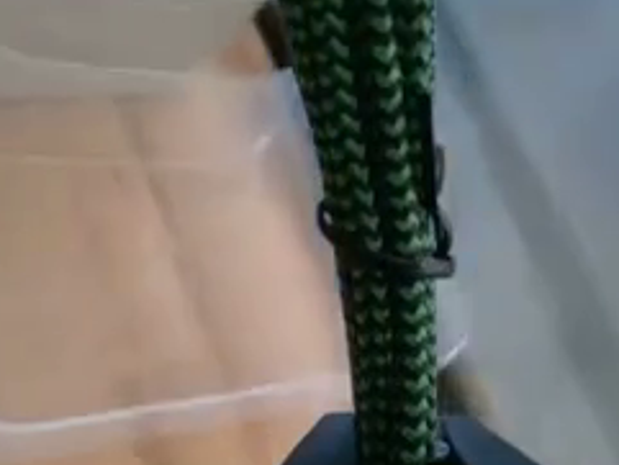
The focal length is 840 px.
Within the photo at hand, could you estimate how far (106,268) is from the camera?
34.1 cm

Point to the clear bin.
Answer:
[111, 391]

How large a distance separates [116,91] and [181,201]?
54mm

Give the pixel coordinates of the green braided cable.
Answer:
[371,150]

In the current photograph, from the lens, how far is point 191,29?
13.82 inches

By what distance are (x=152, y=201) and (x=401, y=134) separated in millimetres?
302

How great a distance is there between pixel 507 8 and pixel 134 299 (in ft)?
6.954

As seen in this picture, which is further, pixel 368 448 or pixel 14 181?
pixel 14 181

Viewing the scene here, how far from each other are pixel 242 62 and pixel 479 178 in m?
1.528

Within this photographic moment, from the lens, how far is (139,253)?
0.353 m

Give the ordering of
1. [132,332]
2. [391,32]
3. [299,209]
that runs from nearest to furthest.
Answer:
[391,32] < [132,332] < [299,209]

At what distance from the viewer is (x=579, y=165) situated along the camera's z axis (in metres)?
2.127

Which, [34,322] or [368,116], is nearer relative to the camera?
[368,116]

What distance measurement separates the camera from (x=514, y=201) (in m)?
1.932

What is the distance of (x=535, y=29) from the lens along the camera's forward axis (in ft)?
7.543

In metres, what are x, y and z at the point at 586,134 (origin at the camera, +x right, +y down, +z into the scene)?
(0.730, -0.254, 2.198)

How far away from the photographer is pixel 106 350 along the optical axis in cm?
32.5

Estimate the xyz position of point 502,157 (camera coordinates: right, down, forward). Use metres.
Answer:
(0.456, -0.173, 1.978)

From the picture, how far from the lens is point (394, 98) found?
0.074m
